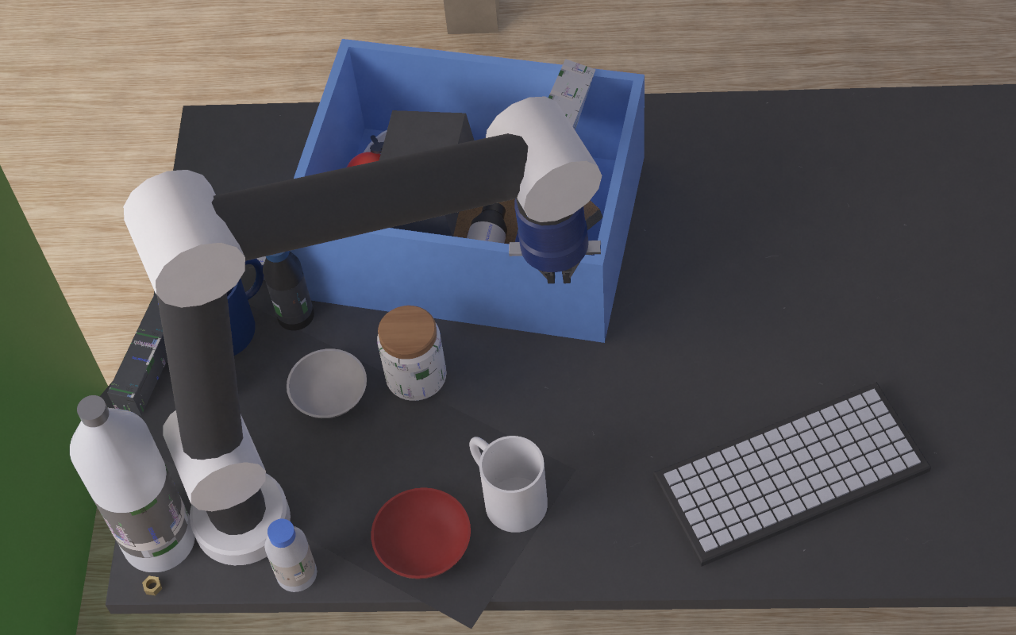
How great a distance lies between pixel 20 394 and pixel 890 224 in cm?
132.7

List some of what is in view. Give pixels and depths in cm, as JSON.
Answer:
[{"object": "mug", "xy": [512, 473], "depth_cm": 209.0}]

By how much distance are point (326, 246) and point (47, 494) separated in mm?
898

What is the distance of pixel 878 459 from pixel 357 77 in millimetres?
844

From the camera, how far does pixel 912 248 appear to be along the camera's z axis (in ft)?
7.388

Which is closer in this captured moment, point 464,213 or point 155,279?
point 155,279

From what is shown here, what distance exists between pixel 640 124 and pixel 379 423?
0.515 m

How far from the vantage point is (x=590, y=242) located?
192.6 centimetres

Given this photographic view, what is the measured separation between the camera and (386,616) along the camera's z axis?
2906 mm

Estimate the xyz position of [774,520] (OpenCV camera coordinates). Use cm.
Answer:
(31.0, 23.6, 203.3)

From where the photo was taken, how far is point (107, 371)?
10.518 feet

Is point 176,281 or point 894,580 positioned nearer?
point 176,281

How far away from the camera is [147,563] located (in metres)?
2.042

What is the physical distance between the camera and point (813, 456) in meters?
2.076

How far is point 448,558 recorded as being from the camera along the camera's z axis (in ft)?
6.696

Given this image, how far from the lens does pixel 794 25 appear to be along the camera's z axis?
356.9 cm

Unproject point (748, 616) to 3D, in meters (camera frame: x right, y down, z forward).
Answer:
(0.394, 0.491, 2.867)
